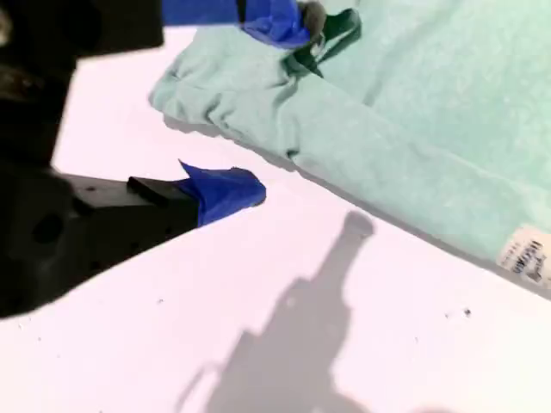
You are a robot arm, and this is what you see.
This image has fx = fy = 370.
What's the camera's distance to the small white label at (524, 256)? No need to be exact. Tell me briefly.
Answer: That's 135 millimetres.
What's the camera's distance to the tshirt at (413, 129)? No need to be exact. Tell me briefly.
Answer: That's 166 millimetres.
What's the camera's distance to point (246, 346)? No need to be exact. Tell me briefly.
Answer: That's 188 millimetres.
